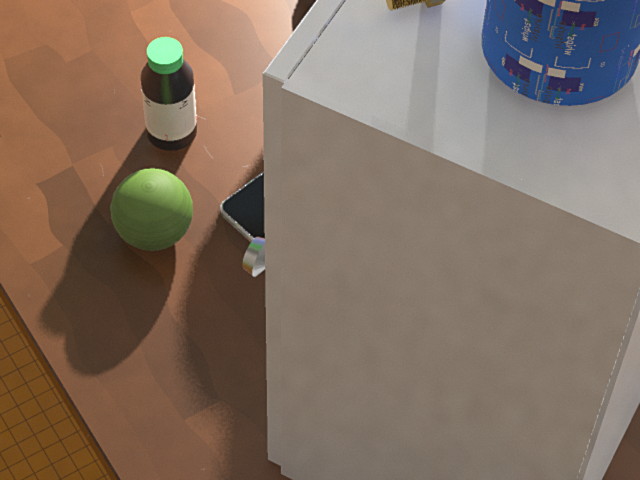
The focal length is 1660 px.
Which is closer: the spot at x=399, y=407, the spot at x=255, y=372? the spot at x=399, y=407
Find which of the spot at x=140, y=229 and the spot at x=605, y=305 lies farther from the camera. the spot at x=140, y=229
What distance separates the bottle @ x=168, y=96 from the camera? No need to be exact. 1.4 m
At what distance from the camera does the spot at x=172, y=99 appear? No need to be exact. 1.4 m
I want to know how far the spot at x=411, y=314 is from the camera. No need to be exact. 1.0 m
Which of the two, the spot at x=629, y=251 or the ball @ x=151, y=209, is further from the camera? the ball @ x=151, y=209
